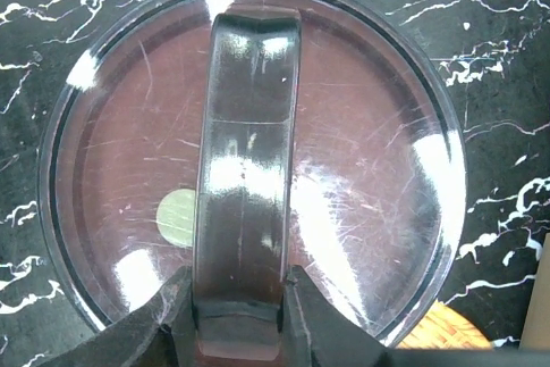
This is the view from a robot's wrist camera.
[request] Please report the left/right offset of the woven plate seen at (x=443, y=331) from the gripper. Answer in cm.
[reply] Close to 12.5 cm right.
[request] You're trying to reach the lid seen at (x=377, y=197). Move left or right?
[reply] I'd say right.
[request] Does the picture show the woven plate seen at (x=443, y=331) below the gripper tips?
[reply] Yes.
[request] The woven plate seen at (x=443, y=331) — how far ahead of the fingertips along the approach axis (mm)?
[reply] Still 65 mm.
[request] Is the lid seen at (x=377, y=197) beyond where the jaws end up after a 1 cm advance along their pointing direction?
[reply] yes
